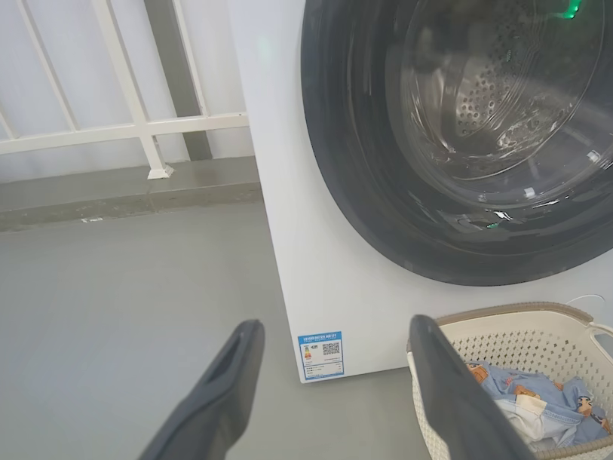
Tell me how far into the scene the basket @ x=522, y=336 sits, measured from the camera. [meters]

Looks like 0.579 m.

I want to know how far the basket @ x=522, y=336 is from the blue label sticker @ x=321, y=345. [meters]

0.312 m

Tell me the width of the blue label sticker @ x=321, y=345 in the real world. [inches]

roughly 2.5 in

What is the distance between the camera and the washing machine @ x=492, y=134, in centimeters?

Approximately 45.9 cm.

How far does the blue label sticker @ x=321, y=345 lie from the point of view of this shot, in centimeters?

Depth: 55.5 cm.

